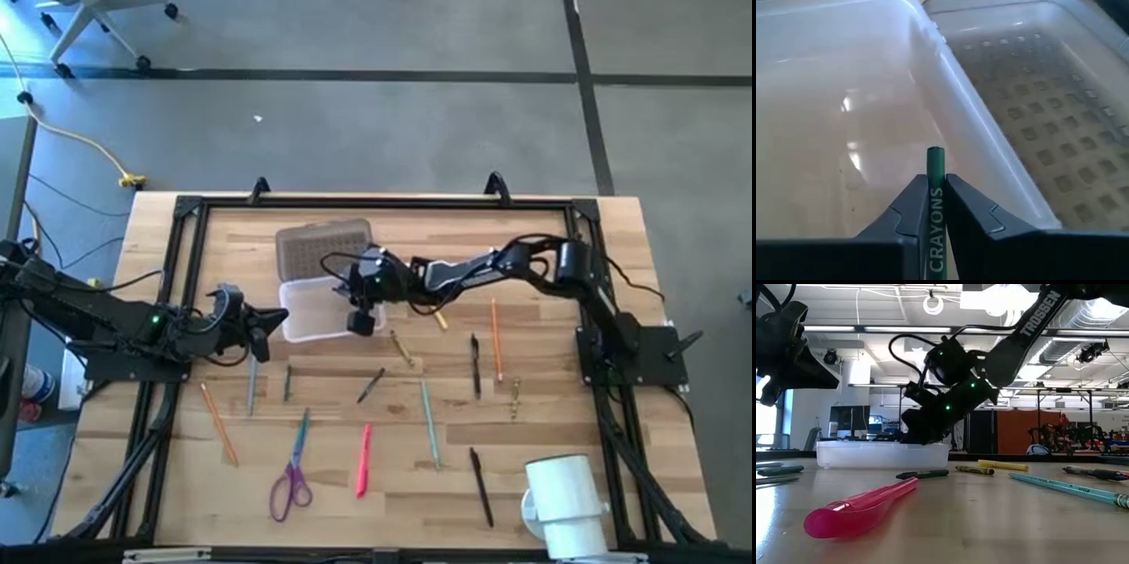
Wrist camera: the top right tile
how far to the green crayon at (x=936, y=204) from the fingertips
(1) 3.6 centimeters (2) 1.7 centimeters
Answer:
2
